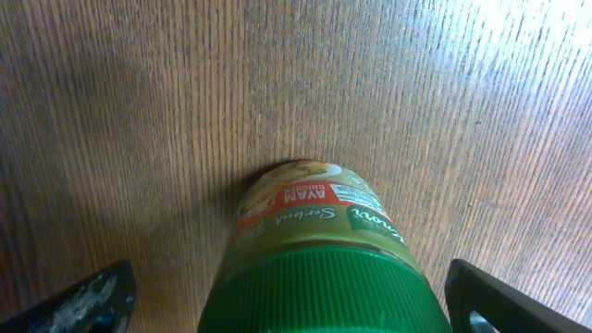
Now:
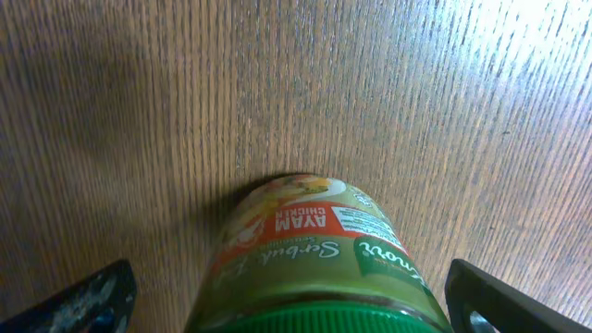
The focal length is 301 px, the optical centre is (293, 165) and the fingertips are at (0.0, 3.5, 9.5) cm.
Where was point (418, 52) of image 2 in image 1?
[401, 55]
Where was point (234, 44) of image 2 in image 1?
[246, 52]
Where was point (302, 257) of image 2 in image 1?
[307, 219]
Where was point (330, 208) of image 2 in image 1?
[328, 185]
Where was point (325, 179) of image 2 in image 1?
[324, 164]
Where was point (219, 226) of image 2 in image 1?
[234, 205]
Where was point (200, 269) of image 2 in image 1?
[217, 245]
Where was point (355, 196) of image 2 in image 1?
[349, 177]
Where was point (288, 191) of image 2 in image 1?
[293, 173]
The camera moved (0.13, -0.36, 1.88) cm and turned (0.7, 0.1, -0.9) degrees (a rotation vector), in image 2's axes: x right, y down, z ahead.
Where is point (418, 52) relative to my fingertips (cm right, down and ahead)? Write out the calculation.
In image 1: (401, 55)
Lens distortion: small, but there's too little parallax to triangulate reliably
Depth by eye ~ 9.6 cm
Right of the camera = (x - centre x) * depth / focal length = (418 - 293) * 9.6 / 301 = 4.0 cm
Down from the camera = (y - centre y) * depth / focal length = (52 - 165) * 9.6 / 301 = -3.6 cm
Offset = (right, down, depth) - fingertips = (4.0, -3.6, 9.6) - (0.0, 3.5, 9.5) = (4.0, -7.1, 0.1) cm
Between the fingers? no
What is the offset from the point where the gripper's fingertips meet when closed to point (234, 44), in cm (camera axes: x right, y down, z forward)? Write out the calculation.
In image 1: (246, 52)
Lens distortion: small
Without the rotation = (246, 52) rotated by (-0.7, -0.1, 0.9) degrees = (247, 55)
Parallax in x = 247 - 234 = 13 px
Pixels from centre = 247 - 293 = -46 px
Depth = (focal length * move right - pixels from centre * move ahead) / parallax = (301 * 0.13 - (-46) * 1.88) / 13 = (39.13 - (-86.48)) / 13 = 125.61 / 13 = 9.7 cm
Right of the camera = (x - centre x) * depth / focal length = (234 - 293) * 9.7 / 301 = -1.9 cm
Down from the camera = (y - centre y) * depth / focal length = (44 - 165) * 9.7 / 301 = -3.9 cm
Offset = (right, down, depth) - fingertips = (-1.9, -3.9, 9.7) - (0.0, 3.5, 9.5) = (-1.9, -7.4, 0.2) cm
Between the fingers? no
